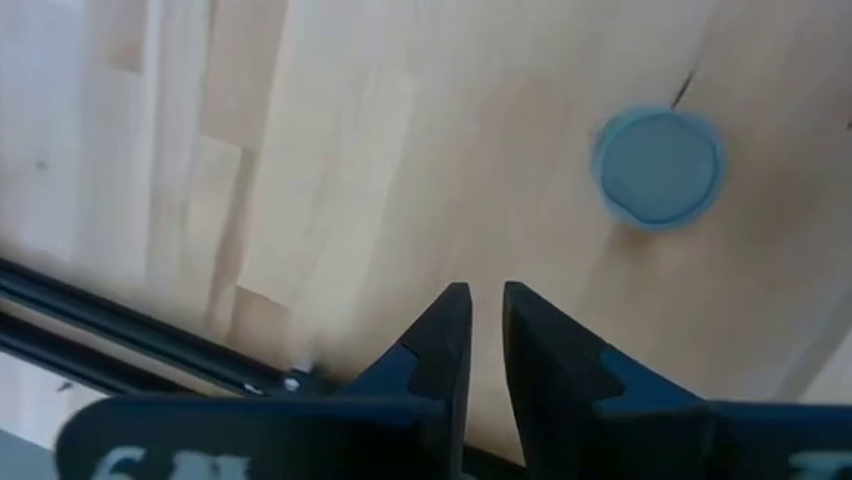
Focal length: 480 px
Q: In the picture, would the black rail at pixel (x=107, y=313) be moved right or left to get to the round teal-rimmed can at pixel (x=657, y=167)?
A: right
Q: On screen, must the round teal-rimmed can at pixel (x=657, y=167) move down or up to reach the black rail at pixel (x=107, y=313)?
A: down
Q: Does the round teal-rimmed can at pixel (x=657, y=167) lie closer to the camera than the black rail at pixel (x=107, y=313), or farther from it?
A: closer
